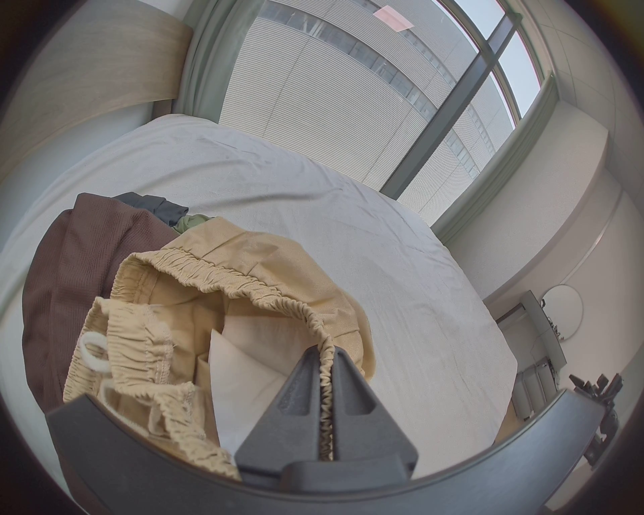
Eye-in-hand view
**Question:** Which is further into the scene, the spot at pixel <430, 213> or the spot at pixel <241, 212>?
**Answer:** the spot at pixel <430, 213>

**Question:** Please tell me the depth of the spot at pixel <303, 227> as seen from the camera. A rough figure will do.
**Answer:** roughly 40 centimeters

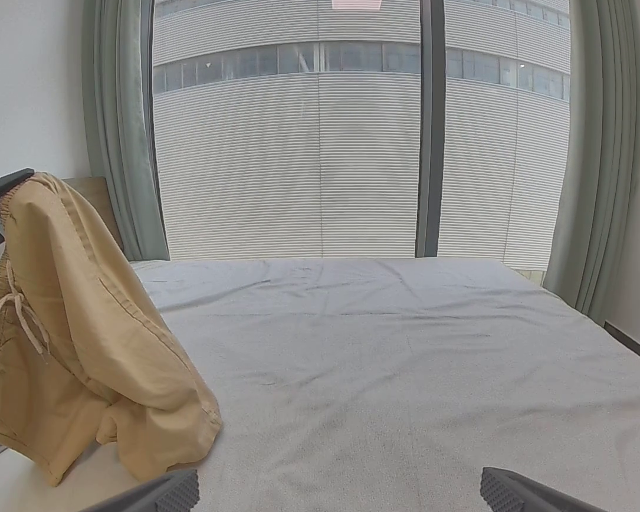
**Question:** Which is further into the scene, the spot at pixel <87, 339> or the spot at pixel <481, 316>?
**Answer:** the spot at pixel <481, 316>

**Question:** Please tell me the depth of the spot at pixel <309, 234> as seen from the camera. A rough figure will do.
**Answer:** roughly 159 centimeters

